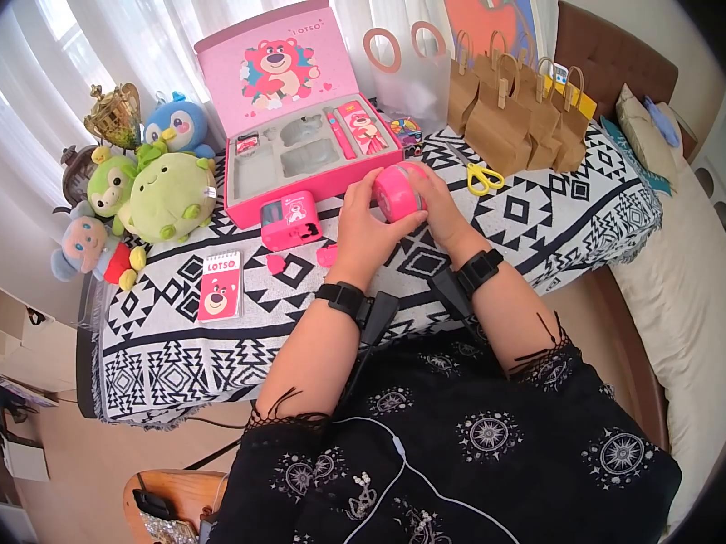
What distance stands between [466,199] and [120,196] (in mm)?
690

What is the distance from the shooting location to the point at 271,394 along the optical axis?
291 millimetres

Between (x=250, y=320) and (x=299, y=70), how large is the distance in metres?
0.521

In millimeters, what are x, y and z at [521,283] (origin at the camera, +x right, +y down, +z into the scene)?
(209, 15, 324)

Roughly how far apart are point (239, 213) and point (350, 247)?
0.736 feet

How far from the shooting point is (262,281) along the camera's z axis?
43.0 centimetres

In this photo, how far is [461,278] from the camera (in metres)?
0.348

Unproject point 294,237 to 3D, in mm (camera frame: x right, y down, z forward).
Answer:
(-109, -54, 434)

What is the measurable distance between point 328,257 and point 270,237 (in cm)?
9.5

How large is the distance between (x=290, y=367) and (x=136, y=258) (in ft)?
1.518

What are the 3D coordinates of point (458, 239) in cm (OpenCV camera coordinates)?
(12.6, -4.2, 35.0)

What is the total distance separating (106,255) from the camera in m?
0.415

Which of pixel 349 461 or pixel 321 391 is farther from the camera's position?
pixel 321 391

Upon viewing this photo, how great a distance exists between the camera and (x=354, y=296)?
344 mm

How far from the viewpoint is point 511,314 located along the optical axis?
0.311 meters

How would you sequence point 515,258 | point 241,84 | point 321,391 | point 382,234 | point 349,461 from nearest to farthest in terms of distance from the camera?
point 349,461
point 321,391
point 382,234
point 515,258
point 241,84

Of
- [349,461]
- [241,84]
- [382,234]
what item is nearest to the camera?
[349,461]

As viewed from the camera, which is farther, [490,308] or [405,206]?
[405,206]

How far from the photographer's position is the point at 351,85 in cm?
52.6

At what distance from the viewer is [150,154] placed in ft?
1.298

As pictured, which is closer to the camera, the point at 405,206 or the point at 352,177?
the point at 405,206

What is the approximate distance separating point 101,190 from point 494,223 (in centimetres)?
77.0

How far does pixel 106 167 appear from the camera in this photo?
362 mm
